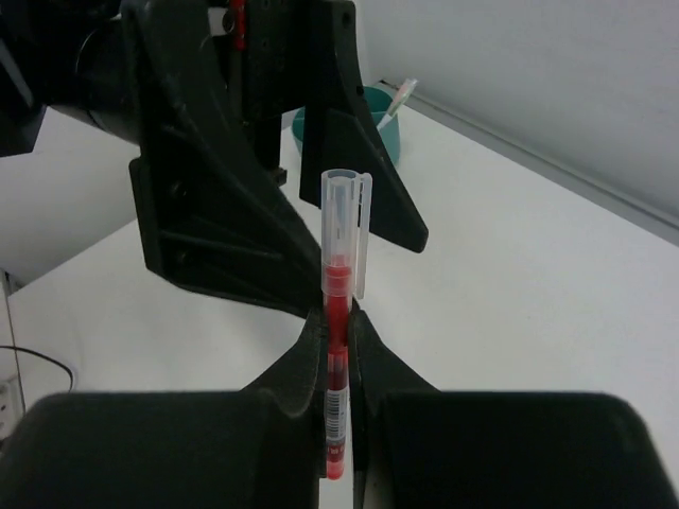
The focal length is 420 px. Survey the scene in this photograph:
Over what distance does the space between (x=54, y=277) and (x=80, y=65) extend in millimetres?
588

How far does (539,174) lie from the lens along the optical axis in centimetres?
57.7

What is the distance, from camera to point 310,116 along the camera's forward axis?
0.20m

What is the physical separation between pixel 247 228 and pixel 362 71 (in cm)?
82.5

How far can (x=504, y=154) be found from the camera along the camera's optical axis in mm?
616

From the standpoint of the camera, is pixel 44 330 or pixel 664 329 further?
pixel 44 330

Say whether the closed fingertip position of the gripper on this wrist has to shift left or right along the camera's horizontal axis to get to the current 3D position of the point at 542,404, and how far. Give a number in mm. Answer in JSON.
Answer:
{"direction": "right", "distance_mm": 18}

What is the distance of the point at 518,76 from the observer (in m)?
0.59

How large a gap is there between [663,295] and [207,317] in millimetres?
507

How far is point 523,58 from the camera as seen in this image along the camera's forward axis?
1.860ft

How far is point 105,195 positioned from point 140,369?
0.37m

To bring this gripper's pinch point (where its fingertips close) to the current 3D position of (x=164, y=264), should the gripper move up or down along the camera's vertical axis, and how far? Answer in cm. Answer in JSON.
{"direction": "up", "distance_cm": 2.1}

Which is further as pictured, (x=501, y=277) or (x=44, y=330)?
(x=44, y=330)

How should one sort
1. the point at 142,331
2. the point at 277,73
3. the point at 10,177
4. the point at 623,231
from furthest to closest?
the point at 10,177, the point at 142,331, the point at 623,231, the point at 277,73

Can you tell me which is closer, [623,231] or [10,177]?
[623,231]

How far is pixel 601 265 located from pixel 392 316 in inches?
9.32

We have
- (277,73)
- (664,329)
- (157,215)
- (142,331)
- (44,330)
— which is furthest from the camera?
(44,330)

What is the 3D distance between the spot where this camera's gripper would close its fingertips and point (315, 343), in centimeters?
3.9

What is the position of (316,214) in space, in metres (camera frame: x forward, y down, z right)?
(0.595, -0.061, -0.040)

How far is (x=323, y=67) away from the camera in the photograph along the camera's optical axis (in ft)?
0.61

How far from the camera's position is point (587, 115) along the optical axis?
535 millimetres

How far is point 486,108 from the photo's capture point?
0.67 metres

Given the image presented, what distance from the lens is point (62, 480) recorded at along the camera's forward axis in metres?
0.03

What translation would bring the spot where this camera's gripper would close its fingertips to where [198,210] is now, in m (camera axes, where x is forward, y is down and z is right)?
(0.006, -0.041, -0.052)

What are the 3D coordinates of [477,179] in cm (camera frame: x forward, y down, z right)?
(57.3, -10.7, 18.3)

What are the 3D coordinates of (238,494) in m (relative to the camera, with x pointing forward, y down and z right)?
(0.031, 0.018, -0.008)

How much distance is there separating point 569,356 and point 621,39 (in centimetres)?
35.2
